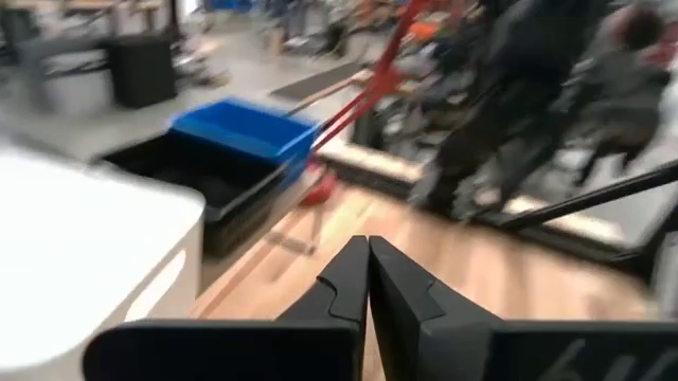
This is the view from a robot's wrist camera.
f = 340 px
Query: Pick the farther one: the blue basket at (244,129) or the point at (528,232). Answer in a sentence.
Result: It would be the point at (528,232).
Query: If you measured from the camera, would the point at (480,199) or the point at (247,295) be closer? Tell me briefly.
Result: The point at (247,295), by the look of it.
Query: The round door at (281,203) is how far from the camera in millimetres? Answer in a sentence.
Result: I'd need a view that shows the round door, and this one doesn't.
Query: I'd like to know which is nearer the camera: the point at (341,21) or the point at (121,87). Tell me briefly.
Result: Going with the point at (121,87).
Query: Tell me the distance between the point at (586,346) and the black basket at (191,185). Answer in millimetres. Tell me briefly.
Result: Close to 409 millimetres.
